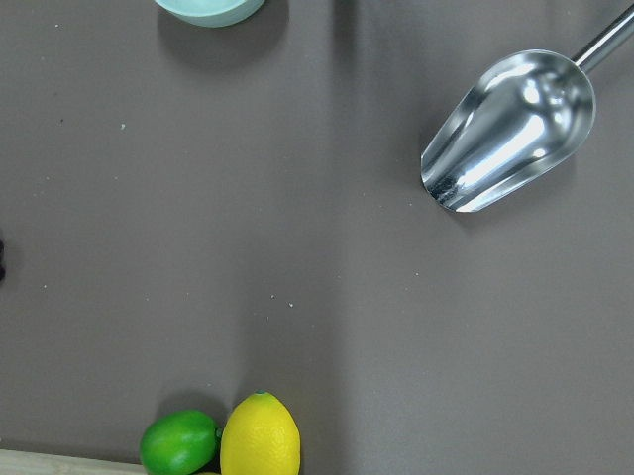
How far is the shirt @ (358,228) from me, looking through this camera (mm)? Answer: Not in this picture.
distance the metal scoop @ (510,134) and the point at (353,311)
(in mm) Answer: 206
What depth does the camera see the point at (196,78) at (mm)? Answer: 458
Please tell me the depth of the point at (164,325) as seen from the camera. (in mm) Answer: 441
